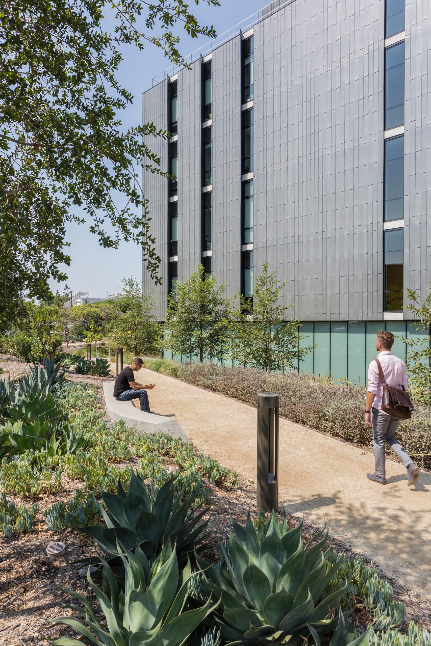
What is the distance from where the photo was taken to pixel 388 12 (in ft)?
54.9

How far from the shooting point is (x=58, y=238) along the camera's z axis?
4.13 m

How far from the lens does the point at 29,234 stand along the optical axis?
389 cm

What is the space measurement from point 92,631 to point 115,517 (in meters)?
0.62

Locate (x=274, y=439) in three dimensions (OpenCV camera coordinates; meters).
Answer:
(0.65, 1.28, 4.27)

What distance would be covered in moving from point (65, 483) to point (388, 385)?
4.16 meters

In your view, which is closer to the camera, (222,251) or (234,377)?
(234,377)

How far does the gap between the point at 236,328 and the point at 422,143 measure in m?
10.7

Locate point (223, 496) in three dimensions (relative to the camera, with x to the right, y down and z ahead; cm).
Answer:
(9, 195, 437)

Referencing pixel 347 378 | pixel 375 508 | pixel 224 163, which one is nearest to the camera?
pixel 375 508

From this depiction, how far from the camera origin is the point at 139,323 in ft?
87.5

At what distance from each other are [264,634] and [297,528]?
1.85ft

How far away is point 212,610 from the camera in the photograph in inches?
80.0

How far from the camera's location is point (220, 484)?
475 cm

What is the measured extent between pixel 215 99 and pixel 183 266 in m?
10.4

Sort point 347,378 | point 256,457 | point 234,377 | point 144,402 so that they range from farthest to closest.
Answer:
point 347,378 > point 234,377 > point 144,402 > point 256,457

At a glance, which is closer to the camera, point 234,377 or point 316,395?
point 316,395

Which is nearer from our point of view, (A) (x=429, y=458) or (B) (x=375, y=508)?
(B) (x=375, y=508)

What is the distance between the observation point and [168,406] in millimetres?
9688

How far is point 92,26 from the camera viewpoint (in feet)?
14.3

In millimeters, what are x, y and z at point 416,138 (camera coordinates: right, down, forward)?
(8243, -7574, 15945)

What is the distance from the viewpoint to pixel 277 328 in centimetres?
1631

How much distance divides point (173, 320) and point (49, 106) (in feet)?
54.2
